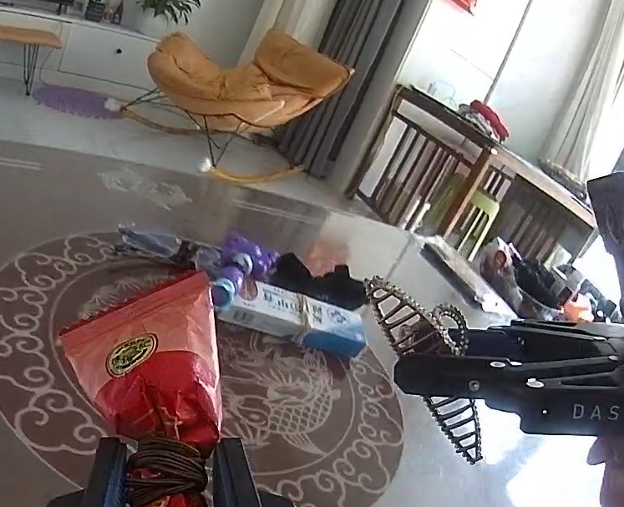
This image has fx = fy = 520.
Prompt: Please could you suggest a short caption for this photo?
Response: Gripper holding a red packet over a patterned table

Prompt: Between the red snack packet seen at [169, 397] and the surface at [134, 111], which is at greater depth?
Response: The surface at [134, 111]

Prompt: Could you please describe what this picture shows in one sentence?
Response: A gripper holds a red packet with a dark band wound around it above a table with a decorative circular pattern, with a few small items on the table, another gripper holding a beaded hair clip on the right, and a living room with a tan rocking chair behind.

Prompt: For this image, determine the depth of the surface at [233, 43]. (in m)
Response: 3.02 m

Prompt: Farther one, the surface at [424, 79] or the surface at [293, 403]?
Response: The surface at [424, 79]

